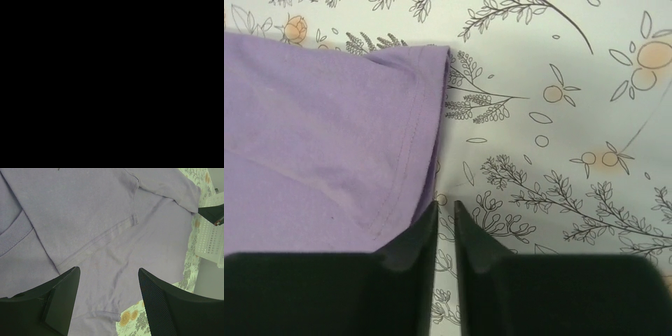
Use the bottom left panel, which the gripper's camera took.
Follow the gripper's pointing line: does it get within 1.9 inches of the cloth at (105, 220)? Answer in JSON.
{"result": true}
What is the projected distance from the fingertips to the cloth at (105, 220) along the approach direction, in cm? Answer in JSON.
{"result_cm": 11.5}
